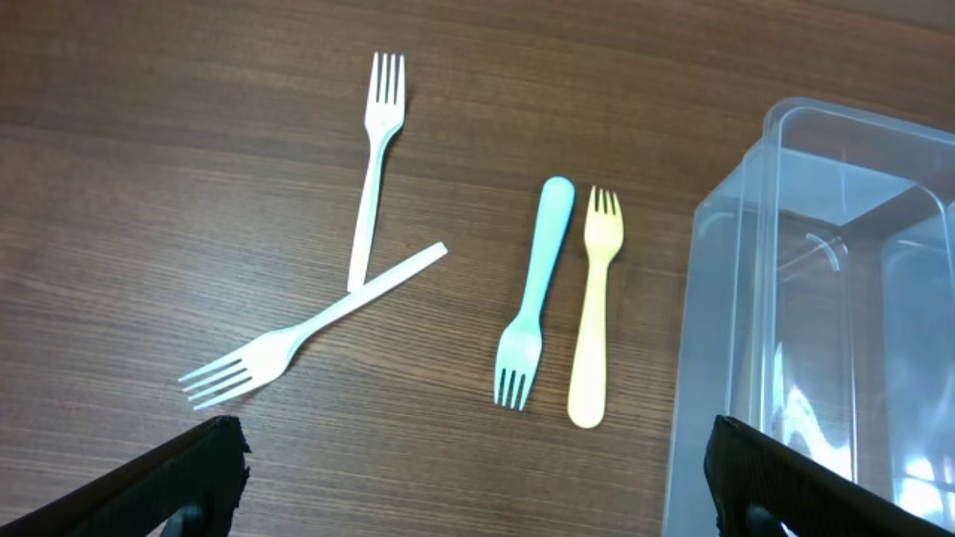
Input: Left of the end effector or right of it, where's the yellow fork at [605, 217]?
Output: right
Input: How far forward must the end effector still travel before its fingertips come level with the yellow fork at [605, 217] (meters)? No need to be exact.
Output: 0.24 meters
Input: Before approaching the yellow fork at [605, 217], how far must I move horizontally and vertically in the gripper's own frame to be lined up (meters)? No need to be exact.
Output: right 0.08 meters, then down 0.04 meters
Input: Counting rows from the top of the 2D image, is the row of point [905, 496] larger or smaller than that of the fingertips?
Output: larger
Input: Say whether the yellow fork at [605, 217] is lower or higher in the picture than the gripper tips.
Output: higher
